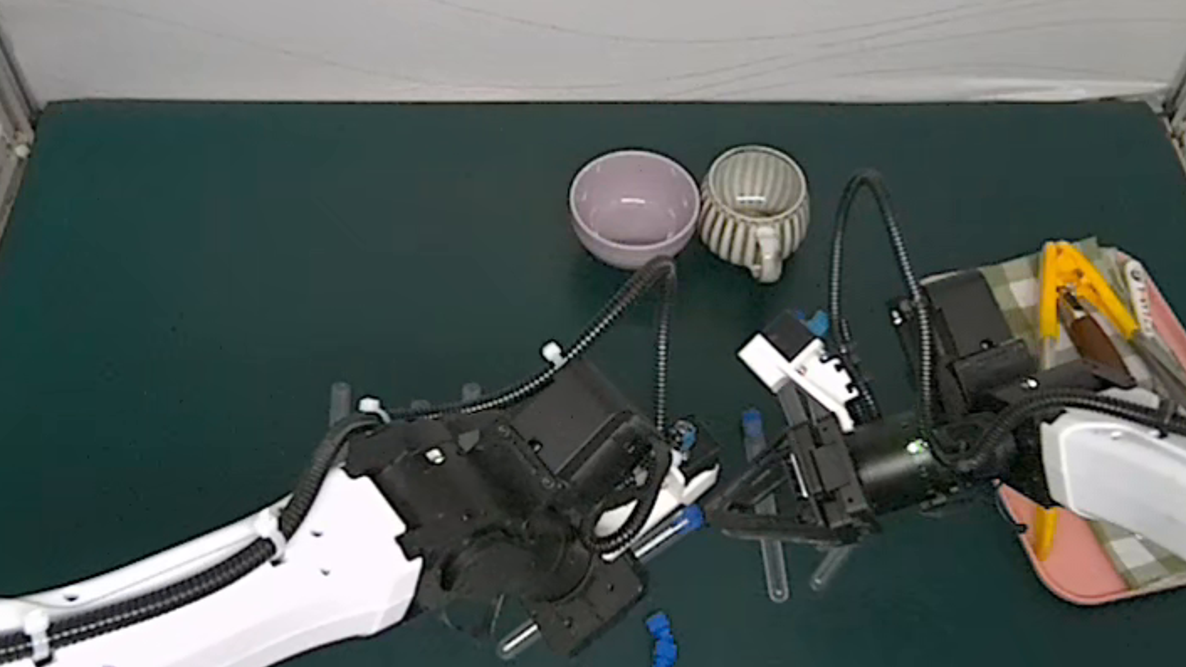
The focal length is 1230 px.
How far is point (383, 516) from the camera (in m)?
0.543
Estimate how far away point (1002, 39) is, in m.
1.224
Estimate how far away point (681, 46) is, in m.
1.194
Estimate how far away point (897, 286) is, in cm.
74.8
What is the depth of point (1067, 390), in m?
0.677
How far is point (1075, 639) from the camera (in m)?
0.904
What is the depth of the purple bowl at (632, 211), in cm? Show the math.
True span ≈ 11.7 cm
Opposite edges: (566, 211), (697, 211)
Apparent span = 697 - 566 = 131 px
Depth = focal length * true span / apparent span = 1230 * 11.7 / 131 = 109.9 cm
